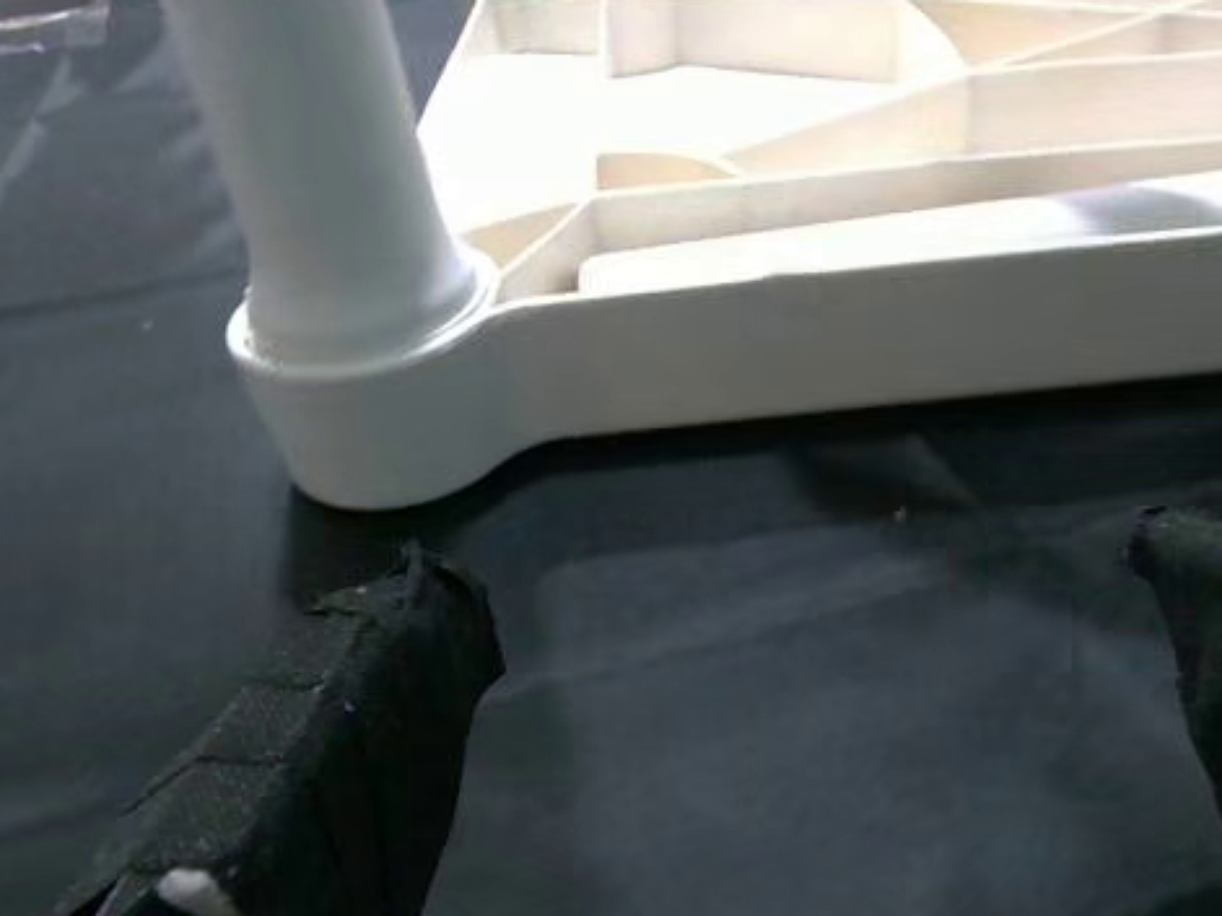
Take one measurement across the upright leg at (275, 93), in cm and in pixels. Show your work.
Physical size ~ 3.2 cm
Endpoints: (202, 115), (397, 59)
Size in the image = sqrt((397 - 202)**2 + (115 - 59)**2) = 203 px
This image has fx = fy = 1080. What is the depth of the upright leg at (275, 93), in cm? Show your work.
Depth = focal length * physical size / size in the image = 1080 * 3.2 / 203 = 17.0 cm
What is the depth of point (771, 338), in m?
0.211
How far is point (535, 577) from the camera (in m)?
0.188
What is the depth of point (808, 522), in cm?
19.8
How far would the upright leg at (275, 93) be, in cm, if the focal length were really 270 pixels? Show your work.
Depth = focal length * physical size / size in the image = 270 * 3.2 / 203 = 4.3 cm
